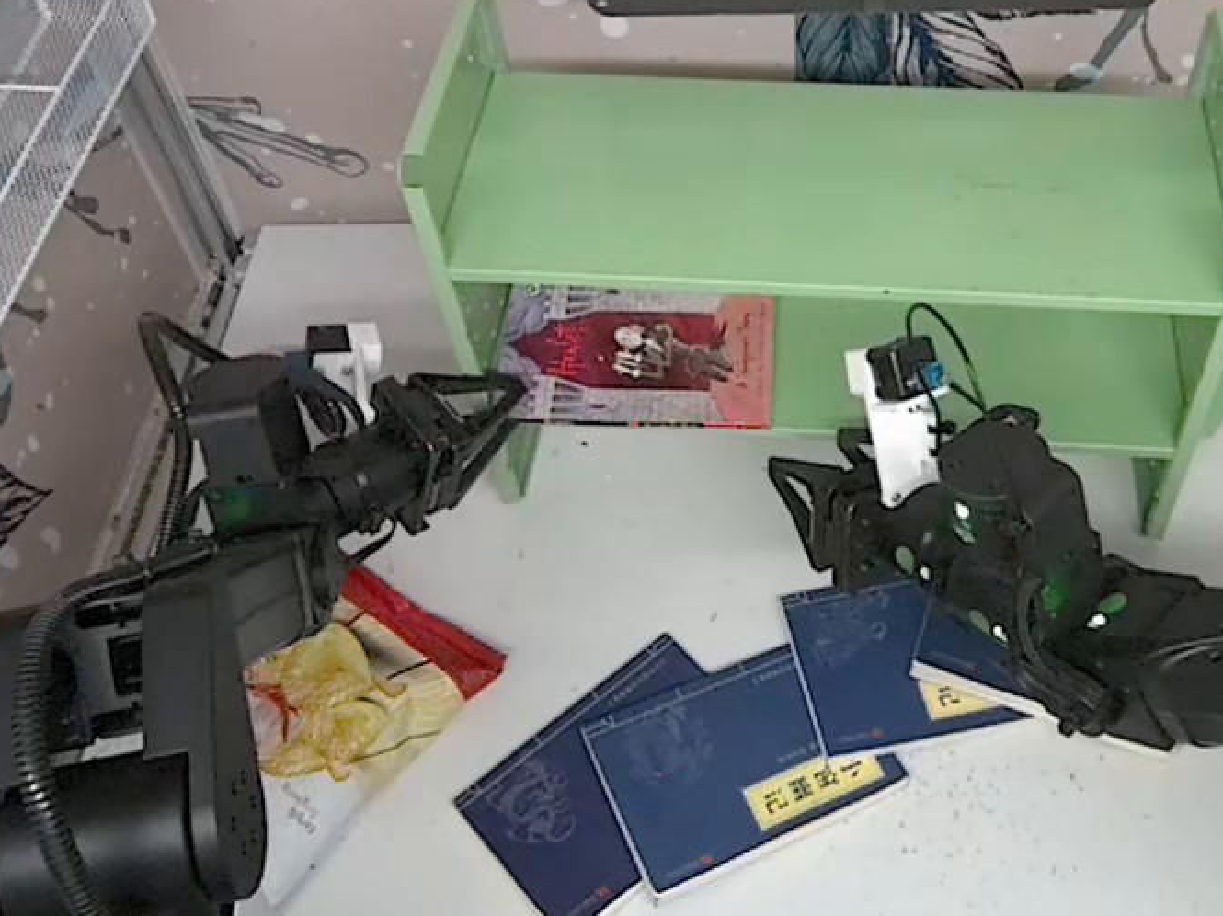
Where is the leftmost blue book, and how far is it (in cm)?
(545, 813), 87.6 cm
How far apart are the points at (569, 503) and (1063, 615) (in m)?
0.487
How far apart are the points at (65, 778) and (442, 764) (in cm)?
43.4
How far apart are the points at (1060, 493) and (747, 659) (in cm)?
37.1
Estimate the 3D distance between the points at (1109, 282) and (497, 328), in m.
0.445
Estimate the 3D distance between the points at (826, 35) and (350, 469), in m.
0.543
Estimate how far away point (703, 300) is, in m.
0.996
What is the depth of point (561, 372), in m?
0.963
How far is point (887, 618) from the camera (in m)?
0.962
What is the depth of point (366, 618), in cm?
93.5
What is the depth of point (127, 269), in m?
1.132
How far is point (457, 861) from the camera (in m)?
0.867
